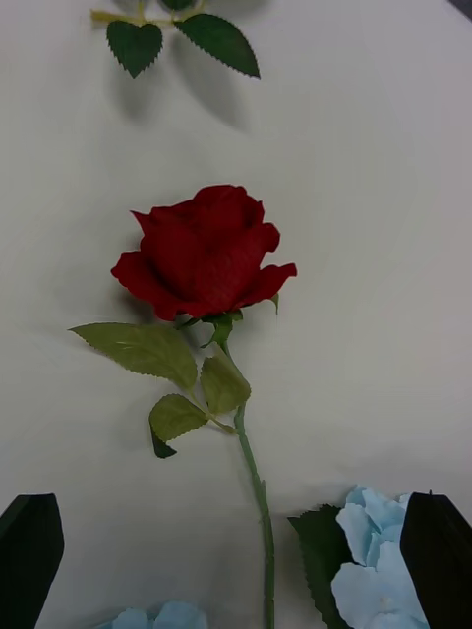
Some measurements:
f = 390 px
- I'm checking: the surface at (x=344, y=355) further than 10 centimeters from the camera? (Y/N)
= Y
